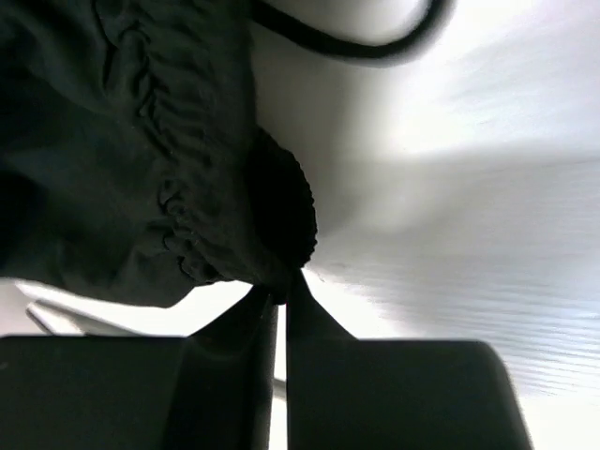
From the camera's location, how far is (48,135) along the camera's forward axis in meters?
0.179

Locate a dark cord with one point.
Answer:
(348, 45)

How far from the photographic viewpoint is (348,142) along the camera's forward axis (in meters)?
0.107

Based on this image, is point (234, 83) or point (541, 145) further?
point (234, 83)

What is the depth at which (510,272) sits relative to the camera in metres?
0.108

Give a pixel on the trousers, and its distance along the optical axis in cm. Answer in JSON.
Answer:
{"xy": [141, 141], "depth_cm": 14.7}

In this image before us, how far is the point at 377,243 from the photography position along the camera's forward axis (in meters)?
0.127

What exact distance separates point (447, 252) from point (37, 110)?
191 millimetres

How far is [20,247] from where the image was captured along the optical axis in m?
0.211

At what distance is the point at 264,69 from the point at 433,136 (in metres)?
0.051

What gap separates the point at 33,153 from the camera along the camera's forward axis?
0.189m

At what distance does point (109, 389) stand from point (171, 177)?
122 millimetres

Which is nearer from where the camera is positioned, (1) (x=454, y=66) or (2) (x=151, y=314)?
(1) (x=454, y=66)

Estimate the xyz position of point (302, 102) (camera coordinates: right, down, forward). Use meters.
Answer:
(0.001, -0.037, 0.106)

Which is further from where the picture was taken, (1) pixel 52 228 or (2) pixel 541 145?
(1) pixel 52 228

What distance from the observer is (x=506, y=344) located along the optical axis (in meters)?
0.127

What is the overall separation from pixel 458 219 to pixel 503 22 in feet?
0.167

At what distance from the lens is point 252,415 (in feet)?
0.203

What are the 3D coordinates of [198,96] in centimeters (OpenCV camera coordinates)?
(-3.3, -4.4, 11.9)
